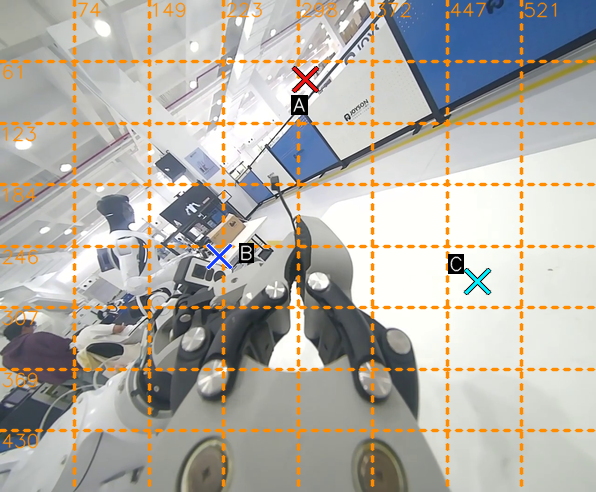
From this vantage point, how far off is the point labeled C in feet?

Approx. 0.8 feet

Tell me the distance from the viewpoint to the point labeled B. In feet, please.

Approx. 5.6 feet

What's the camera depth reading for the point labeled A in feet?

Approx. 16.1 feet

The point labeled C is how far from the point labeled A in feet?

Approx. 19.5 feet

